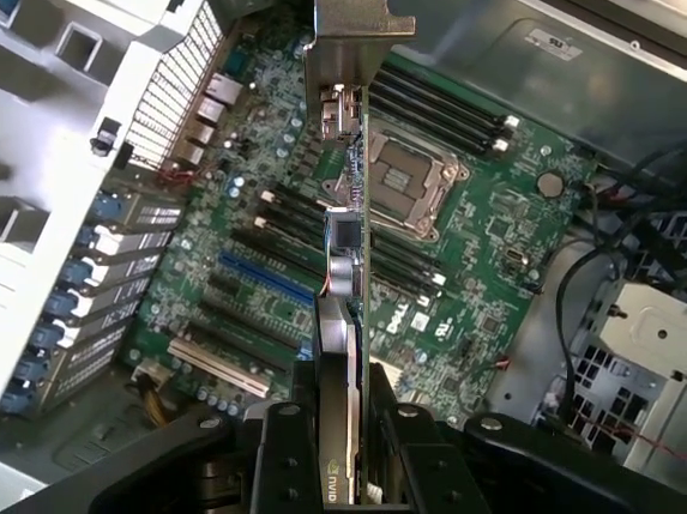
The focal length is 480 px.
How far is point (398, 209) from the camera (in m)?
0.378
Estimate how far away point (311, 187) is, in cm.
38.0
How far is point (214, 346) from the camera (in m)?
0.381
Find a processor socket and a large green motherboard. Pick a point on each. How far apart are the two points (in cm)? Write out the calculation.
Processor socket: pixel (414, 177), depth: about 37.7 cm
Large green motherboard: pixel (237, 280), depth: about 38.1 cm
Difference across the image: about 16.3 cm
Depth difference = 38.1 - 37.7 = 0.4 cm
Total distance = sqrt(difference across the image^2 + depth difference^2) = sqrt(16.3^2 + 0.4^2) = 16.3 cm
